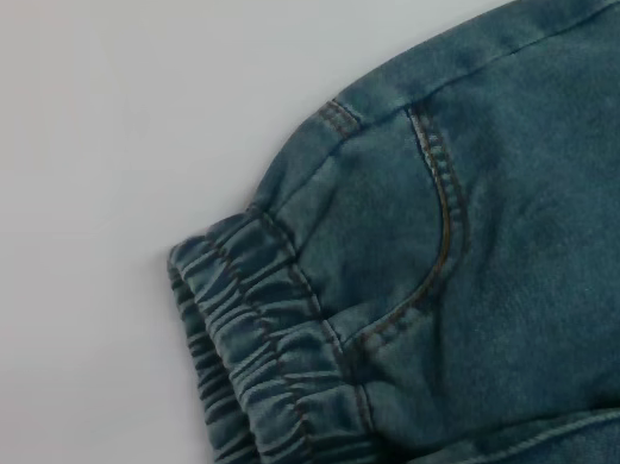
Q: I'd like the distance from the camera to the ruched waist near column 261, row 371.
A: 266 millimetres
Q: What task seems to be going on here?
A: Possibly handling or folding clothing
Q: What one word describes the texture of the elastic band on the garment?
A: Gathered
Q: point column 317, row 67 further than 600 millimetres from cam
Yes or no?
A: no
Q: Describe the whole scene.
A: A pair of blue denim pants lies on a plain, pale surface, with only part of it in view. The elastic waist points toward the lower left, and a curved front pocket with brown stitching sits next to it. The rest of the surface on the left looks empty.
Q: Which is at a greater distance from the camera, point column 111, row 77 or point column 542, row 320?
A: point column 111, row 77
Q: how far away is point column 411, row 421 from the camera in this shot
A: 259 millimetres
